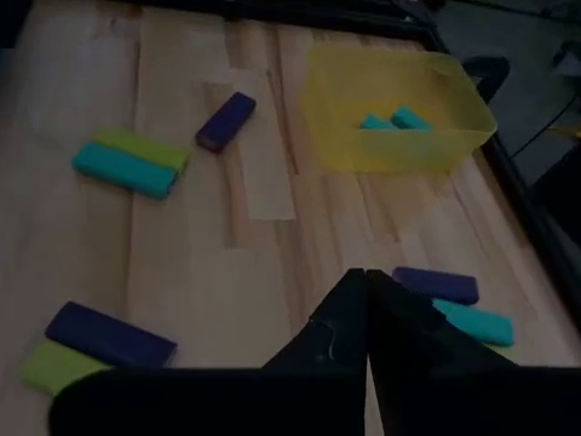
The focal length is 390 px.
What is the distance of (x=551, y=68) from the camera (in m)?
2.374

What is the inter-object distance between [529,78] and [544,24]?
0.870m

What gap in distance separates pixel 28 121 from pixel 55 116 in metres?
0.020

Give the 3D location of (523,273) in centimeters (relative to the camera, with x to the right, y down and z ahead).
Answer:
(23.3, 5.5, 37.2)

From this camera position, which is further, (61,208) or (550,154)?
(550,154)

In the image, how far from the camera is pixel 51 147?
34.6 centimetres

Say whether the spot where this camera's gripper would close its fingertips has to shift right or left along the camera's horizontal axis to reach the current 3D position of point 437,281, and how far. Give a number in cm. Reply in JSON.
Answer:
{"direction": "right", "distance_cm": 10.6}

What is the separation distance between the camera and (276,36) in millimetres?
501

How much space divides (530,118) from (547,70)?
2.087ft

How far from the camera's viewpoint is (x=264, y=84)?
446mm

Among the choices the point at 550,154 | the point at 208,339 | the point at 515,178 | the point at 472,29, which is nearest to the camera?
the point at 208,339

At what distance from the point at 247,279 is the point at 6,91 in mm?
274

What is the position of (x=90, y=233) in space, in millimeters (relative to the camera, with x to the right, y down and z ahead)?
(-150, 12, 310)

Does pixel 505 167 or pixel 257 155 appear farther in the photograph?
pixel 505 167

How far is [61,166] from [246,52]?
0.799 ft

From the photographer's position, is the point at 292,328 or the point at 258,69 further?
the point at 258,69

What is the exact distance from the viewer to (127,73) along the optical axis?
41.2 centimetres

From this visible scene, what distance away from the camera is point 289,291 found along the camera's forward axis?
313mm

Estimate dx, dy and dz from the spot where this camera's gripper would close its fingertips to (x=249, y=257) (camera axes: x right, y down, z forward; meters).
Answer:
(-0.053, 0.013, 0.217)

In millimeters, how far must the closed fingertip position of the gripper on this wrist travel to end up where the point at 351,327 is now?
39

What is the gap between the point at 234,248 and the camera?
12.83 inches

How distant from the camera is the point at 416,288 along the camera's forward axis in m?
0.322

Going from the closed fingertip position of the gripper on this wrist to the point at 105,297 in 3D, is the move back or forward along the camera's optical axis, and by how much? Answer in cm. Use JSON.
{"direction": "forward", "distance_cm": 17.8}

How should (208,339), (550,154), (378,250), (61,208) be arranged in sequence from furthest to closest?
(550,154) > (378,250) > (61,208) > (208,339)

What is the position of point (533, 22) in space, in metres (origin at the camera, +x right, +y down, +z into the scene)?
(1.781, -1.438, 2.720)

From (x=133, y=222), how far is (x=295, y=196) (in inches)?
5.44

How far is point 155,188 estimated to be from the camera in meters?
0.327
